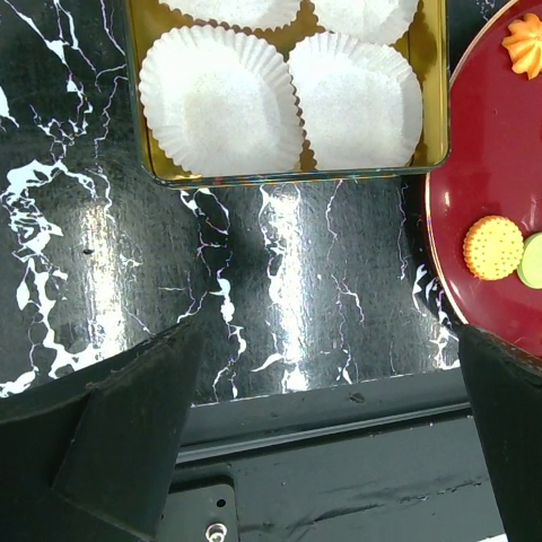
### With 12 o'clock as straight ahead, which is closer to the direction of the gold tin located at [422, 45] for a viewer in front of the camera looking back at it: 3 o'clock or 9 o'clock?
9 o'clock

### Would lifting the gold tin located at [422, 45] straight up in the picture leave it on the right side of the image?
yes

